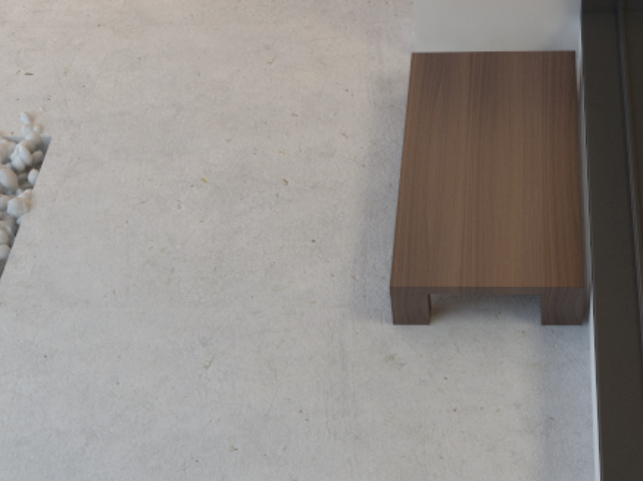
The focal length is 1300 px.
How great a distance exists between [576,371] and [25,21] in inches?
66.5

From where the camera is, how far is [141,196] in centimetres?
275

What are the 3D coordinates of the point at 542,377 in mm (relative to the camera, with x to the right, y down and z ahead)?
(392, 241, 2278)

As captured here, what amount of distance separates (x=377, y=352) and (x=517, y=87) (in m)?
0.70

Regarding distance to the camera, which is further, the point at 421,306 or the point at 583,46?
the point at 583,46

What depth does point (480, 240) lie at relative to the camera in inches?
94.6

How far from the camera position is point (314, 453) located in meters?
2.21

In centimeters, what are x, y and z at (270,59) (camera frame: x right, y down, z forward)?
(-11, -41, 305)

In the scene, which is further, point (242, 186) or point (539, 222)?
point (242, 186)

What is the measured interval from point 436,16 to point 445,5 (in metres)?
0.04

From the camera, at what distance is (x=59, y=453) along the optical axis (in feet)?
7.46

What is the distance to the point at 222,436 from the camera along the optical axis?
226 centimetres

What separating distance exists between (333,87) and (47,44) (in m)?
0.71

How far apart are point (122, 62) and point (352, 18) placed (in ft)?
1.78

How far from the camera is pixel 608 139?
2.51 metres

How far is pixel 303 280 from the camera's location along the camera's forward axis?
252cm

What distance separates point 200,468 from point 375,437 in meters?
0.30

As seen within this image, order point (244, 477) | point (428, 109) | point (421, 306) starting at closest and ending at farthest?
point (244, 477), point (421, 306), point (428, 109)

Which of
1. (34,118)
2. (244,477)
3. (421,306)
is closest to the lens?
(244,477)

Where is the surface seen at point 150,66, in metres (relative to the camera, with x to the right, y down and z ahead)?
(-0.39, -0.39, 3.07)

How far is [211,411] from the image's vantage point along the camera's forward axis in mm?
2306

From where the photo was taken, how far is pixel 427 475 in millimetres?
2148
